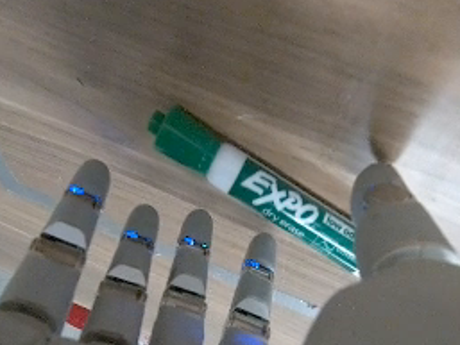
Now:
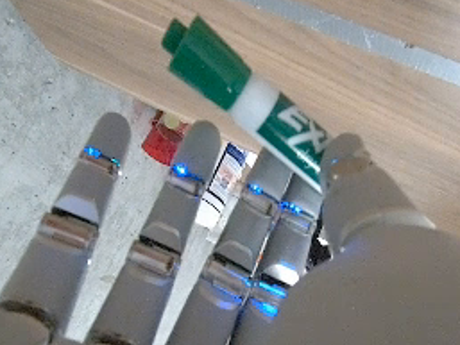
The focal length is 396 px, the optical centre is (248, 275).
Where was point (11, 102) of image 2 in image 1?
out of view
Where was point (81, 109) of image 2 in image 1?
out of view
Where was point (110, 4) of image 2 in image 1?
[6, 223]
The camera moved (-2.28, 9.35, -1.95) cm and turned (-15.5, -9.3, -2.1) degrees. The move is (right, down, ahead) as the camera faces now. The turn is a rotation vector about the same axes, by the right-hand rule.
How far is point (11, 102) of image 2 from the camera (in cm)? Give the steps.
In image 1: out of view, so can't triangulate
Depth by eye: about 55.0 cm
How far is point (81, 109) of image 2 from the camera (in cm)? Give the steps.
In image 1: out of view, so can't triangulate
Depth by eye: about 68.7 cm
